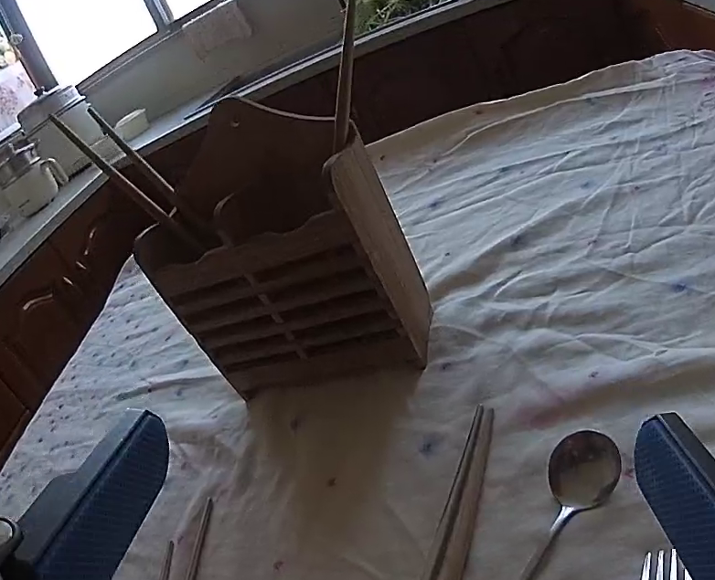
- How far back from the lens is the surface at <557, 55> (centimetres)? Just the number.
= 115.8
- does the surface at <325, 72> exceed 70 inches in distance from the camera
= no
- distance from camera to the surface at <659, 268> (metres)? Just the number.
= 0.306
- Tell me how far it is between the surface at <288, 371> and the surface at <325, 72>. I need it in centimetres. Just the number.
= 107.2
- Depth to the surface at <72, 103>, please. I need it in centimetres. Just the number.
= 169.6
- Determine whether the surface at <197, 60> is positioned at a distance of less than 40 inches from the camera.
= no
